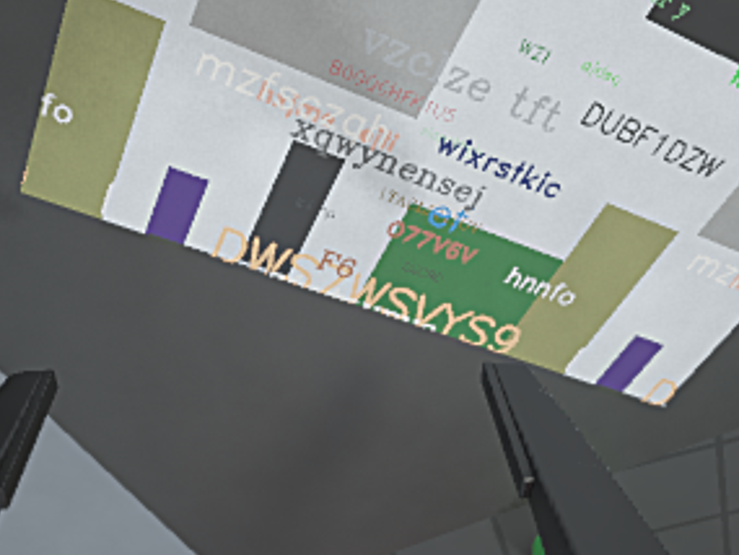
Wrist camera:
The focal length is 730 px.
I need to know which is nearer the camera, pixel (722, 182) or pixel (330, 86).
Pixel (330, 86), it seems.
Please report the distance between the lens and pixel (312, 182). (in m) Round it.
Its depth is about 0.19 m.
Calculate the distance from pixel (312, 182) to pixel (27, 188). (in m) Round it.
My estimate is 0.07 m.
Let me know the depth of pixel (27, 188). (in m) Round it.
0.18 m, roughly.
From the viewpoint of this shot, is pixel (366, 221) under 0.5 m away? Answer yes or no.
Yes.
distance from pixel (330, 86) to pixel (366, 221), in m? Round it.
Somewhere around 0.04 m.
